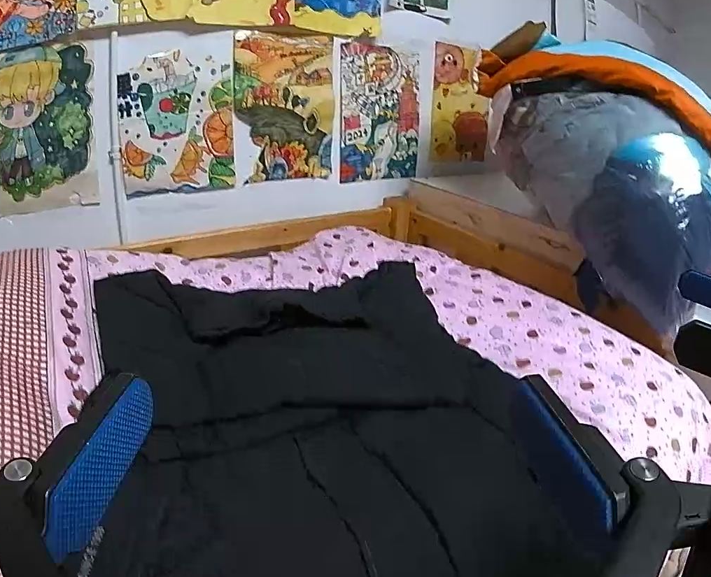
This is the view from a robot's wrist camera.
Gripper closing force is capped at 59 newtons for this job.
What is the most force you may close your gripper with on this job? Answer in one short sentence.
I may close my gripper with at most 59 newtons.

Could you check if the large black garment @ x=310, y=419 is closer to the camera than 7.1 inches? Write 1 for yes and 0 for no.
0

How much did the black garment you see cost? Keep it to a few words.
Can't tell from the photo.

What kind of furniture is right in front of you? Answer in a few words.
A bed with a wooden frame.

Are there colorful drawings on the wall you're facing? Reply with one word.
Yes

